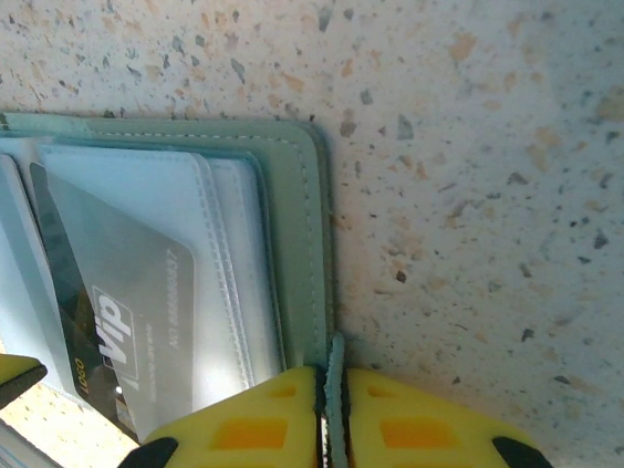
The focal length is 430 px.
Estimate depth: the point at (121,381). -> roughly 12.5 cm
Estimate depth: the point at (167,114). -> roughly 9.2 cm
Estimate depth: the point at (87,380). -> roughly 13.8 cm
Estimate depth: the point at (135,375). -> roughly 11.9 cm
